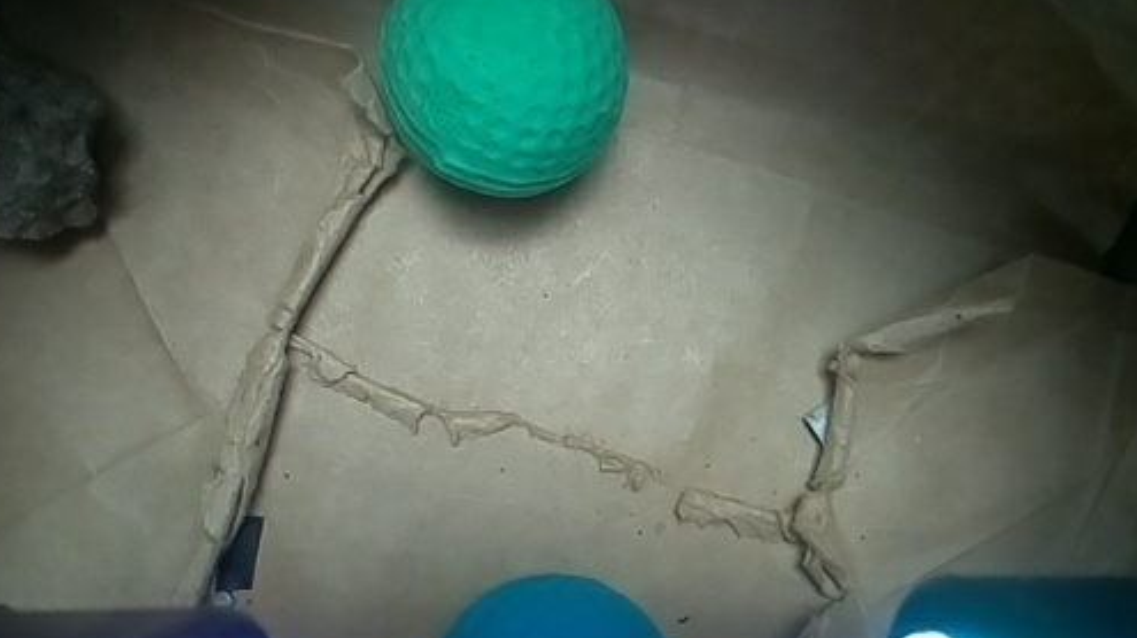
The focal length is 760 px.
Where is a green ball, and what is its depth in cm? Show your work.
Location: (504, 51)
Edge pixels: (382, 67), (625, 67)
Span in pixels = 625 − 382 = 243 px
Real span ≈ 3.8 cm
Depth = focal length × real span / span in pixels = 760 × 3.8 / 243 = 11.9 cm
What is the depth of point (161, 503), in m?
0.14
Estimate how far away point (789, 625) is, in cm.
14.4
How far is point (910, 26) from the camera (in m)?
0.13
